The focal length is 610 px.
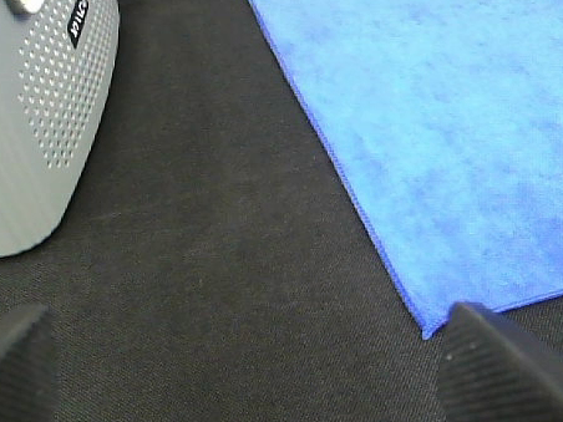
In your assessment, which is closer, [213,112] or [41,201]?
[41,201]

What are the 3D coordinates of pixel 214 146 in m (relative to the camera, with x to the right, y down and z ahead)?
(-0.057, -0.055, 0.518)

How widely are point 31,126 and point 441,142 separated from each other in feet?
1.04

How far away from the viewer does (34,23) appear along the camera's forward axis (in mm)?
395

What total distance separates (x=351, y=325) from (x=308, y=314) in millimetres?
29

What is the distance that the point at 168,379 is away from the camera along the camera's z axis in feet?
1.27

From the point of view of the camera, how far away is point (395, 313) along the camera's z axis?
0.41 metres

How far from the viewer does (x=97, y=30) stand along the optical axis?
52.0 cm

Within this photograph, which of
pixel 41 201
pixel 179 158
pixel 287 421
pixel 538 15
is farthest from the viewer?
pixel 538 15

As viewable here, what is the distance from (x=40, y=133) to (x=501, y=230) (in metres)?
0.33

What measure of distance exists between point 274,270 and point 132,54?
29.6 centimetres

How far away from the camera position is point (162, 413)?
0.38 metres

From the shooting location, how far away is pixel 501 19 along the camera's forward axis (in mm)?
617

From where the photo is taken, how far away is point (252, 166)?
1.648ft

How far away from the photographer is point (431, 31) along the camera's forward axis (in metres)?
0.61

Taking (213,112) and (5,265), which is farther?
(213,112)

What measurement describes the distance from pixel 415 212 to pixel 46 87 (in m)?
0.28

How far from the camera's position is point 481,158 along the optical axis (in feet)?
1.64

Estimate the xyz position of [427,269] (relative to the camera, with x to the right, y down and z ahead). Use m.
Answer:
(0.101, 0.040, 0.435)

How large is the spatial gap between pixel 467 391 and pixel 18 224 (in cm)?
37.9

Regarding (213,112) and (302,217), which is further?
(213,112)

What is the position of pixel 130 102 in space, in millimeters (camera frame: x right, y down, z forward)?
(-139, -100, 557)

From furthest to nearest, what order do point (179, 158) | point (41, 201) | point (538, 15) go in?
point (538, 15)
point (179, 158)
point (41, 201)
